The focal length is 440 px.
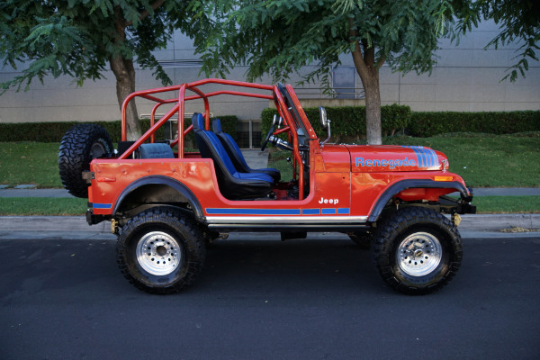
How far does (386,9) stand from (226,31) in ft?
11.0

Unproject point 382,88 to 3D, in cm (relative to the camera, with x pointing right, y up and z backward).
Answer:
(495, 404, -1948)

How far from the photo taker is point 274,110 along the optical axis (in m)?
15.9

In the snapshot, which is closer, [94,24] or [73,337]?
[73,337]

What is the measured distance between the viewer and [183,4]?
37.0 ft

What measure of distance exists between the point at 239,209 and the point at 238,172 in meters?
1.20

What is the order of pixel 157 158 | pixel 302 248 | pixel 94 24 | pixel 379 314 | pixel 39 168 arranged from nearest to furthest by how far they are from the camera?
pixel 379 314 < pixel 157 158 < pixel 302 248 < pixel 94 24 < pixel 39 168

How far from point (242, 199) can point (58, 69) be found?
651 centimetres

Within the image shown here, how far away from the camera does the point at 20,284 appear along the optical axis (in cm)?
468

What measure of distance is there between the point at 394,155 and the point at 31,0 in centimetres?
892

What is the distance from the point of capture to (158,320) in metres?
3.81

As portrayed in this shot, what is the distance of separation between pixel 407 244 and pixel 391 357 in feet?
4.95

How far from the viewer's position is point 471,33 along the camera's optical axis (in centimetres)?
1964

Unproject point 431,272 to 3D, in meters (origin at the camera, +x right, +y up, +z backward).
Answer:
(1.59, -0.91, -4.35)

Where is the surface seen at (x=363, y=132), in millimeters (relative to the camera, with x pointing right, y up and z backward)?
(3487, 1769, -16500)

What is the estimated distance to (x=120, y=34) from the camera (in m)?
11.3

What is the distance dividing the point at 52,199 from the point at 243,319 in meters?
6.42

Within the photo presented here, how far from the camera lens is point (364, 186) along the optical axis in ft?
14.4

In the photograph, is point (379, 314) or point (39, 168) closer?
point (379, 314)

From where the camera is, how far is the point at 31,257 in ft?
18.5

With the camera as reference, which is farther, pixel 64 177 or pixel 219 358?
pixel 64 177

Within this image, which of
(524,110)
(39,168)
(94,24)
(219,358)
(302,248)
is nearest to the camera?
(219,358)

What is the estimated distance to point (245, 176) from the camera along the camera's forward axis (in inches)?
197
